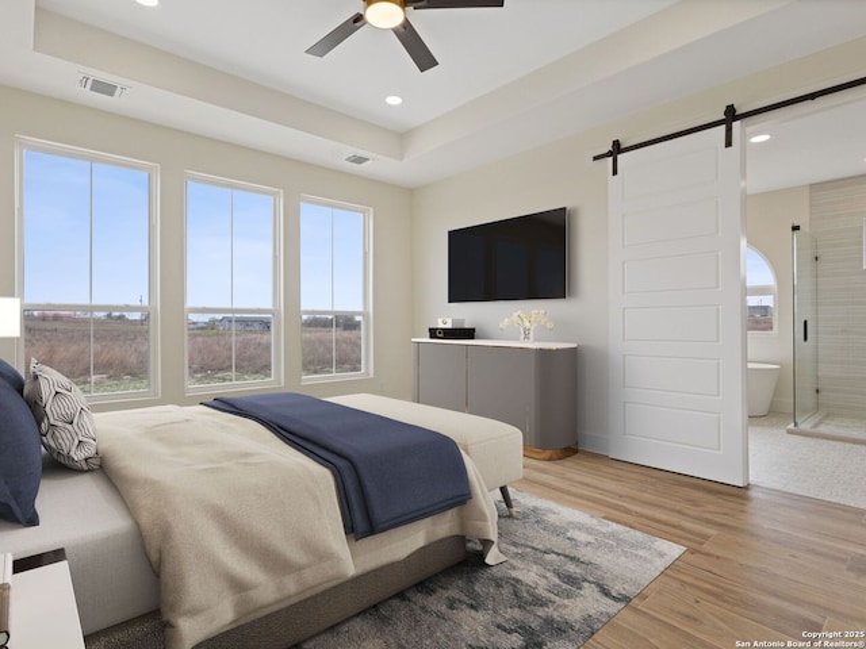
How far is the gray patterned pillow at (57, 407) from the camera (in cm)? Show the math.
Endpoints: (34, 358), (76, 470)
Real span ≈ 41.9 cm
Apparent span = √((76 − 34)² + (470 − 358)²) = 120 px
Focal length ≈ 490 px
Depth = focal length × real span / apparent span = 490 × 41.9 / 120 = 171.1 cm
